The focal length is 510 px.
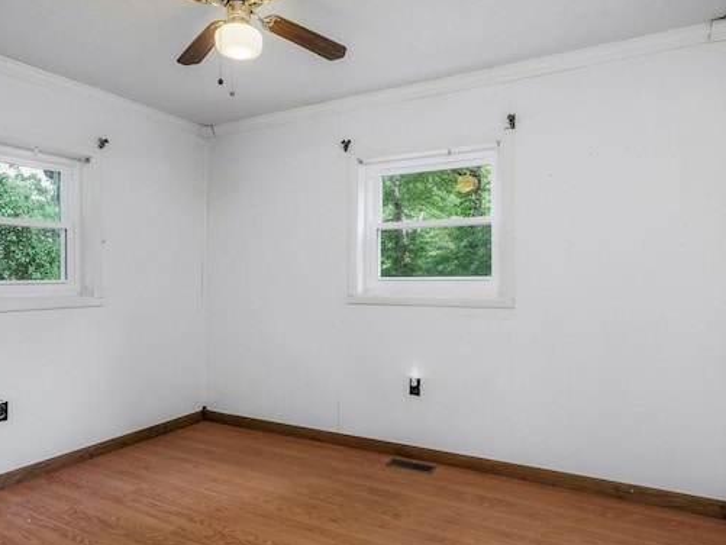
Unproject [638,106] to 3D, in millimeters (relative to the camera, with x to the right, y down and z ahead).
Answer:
(1487, -899, 2884)

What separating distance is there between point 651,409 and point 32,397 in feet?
11.7

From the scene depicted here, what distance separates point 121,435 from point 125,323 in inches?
31.7

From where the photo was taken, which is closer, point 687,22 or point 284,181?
point 687,22

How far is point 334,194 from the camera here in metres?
3.78

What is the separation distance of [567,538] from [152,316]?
3078mm

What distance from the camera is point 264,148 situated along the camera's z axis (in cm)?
407

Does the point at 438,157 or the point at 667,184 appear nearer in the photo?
the point at 667,184

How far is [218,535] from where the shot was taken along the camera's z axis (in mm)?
2368

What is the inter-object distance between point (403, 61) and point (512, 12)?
0.72m

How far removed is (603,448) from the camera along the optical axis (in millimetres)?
2936

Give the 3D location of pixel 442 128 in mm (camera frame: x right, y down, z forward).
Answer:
(516, -943, 3400)

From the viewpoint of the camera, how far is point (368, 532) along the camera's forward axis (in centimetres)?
244

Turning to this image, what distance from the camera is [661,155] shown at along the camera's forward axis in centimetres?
283

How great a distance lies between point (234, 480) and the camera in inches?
119

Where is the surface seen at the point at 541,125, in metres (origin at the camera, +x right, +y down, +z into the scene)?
(1.05, -0.87, 3.12)

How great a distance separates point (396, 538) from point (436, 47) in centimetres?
256

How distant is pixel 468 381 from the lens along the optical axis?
330 cm

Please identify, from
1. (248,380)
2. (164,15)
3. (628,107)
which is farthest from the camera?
(248,380)

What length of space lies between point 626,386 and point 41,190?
3747mm

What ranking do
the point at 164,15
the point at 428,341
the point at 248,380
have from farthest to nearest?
the point at 248,380
the point at 428,341
the point at 164,15

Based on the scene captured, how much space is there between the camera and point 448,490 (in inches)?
116
